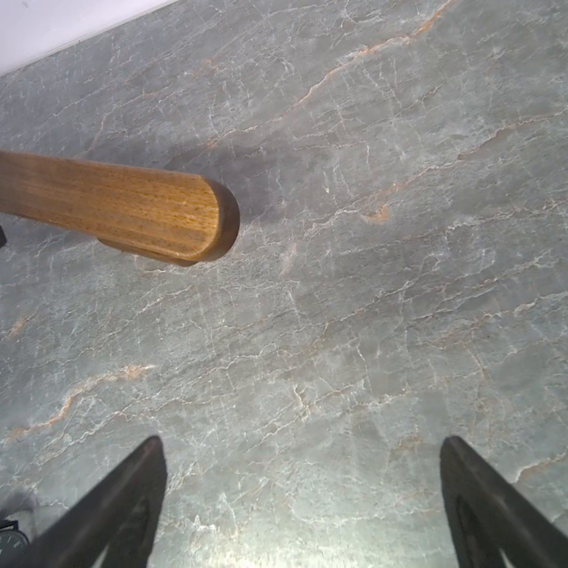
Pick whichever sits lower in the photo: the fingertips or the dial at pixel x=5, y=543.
In the photo, the dial at pixel x=5, y=543 appears lower than the fingertips.

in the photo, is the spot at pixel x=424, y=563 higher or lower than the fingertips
The spot at pixel x=424, y=563 is lower in the photo.

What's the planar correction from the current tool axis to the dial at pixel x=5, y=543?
To center the dial at pixel x=5, y=543 on the tool axis, the gripper moves 23.4 cm left and 20.1 cm down.

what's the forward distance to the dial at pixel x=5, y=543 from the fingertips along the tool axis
7.3 cm ahead.

